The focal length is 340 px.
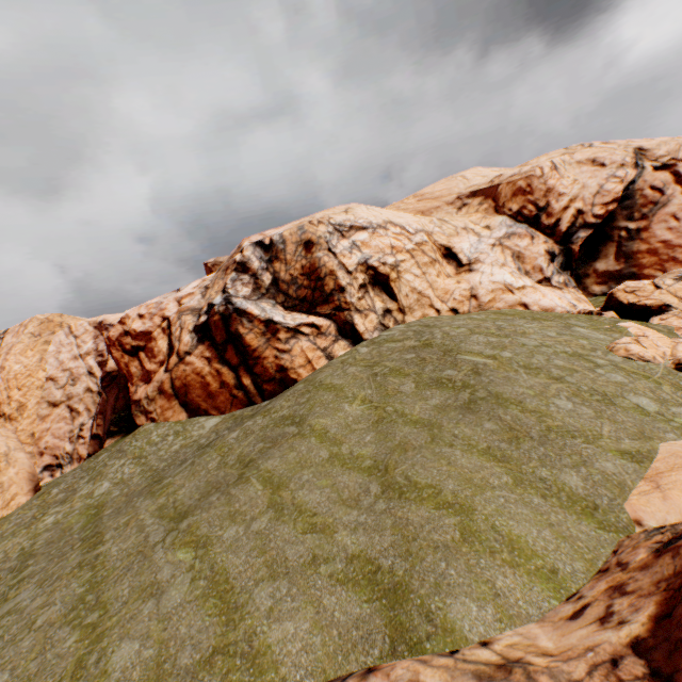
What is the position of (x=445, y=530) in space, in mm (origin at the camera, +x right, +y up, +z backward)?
(2912, -5248, -9461)

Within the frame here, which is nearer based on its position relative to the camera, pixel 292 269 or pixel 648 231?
pixel 292 269

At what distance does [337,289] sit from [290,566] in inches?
768

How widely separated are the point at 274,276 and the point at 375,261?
8555 mm

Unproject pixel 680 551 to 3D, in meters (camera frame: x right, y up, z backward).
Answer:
(6.08, -3.77, -6.11)

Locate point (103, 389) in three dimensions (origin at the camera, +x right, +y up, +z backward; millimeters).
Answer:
(-27030, -5528, -38875)

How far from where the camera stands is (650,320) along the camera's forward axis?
22.6 metres

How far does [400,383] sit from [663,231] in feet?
108

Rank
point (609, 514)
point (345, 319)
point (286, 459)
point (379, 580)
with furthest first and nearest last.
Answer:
point (345, 319)
point (286, 459)
point (609, 514)
point (379, 580)

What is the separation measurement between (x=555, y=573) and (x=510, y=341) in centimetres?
1351

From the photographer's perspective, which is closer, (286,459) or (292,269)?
(286,459)

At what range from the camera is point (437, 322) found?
25.7 metres

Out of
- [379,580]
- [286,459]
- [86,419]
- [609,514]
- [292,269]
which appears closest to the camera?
[379,580]

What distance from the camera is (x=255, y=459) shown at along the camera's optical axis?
52.1 feet

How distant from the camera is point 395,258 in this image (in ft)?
92.1

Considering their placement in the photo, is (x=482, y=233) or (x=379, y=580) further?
(x=482, y=233)

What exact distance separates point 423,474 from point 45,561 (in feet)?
59.4

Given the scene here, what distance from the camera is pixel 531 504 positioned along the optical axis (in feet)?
33.0

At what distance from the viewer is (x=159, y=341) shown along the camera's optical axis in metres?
31.0

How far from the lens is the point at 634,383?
15016 millimetres

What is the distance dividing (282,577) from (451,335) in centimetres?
1646

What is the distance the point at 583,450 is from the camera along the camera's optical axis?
11672 millimetres

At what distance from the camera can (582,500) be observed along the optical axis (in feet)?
33.7
